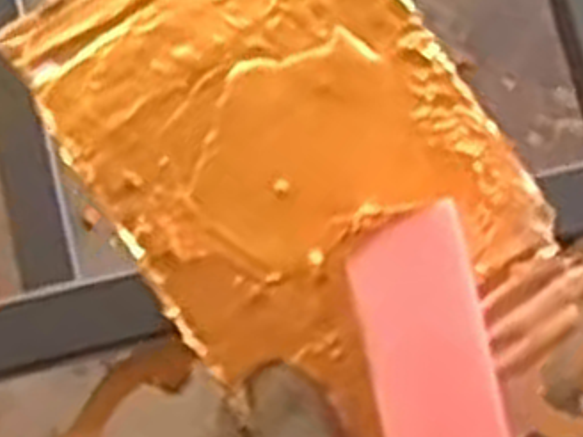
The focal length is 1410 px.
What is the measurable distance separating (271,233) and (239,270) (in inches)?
0.56

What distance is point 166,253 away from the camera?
1.350 ft

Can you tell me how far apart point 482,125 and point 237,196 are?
74 mm

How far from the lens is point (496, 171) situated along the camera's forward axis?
1.332ft

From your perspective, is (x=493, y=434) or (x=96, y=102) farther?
(x=96, y=102)

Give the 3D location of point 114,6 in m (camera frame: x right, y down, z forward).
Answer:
(-0.053, -0.064, 0.423)

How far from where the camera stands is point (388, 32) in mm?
411

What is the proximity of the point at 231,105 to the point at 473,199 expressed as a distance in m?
0.076

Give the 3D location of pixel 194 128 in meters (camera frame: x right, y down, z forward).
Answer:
(-0.029, -0.027, 0.417)

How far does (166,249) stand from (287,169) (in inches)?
1.66

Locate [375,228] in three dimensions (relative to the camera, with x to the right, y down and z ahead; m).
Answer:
(0.022, 0.003, 0.372)

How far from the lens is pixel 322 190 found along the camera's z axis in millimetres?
410

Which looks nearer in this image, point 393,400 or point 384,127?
point 393,400

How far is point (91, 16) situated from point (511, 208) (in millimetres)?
138

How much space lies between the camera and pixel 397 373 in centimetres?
37.1

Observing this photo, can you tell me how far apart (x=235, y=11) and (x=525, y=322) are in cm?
12.4

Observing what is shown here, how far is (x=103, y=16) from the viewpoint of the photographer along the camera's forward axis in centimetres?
42.3

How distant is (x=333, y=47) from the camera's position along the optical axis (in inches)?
16.27

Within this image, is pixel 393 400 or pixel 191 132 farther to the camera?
pixel 191 132

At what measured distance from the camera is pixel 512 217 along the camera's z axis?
1.326 feet

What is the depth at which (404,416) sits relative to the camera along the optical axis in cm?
37.0
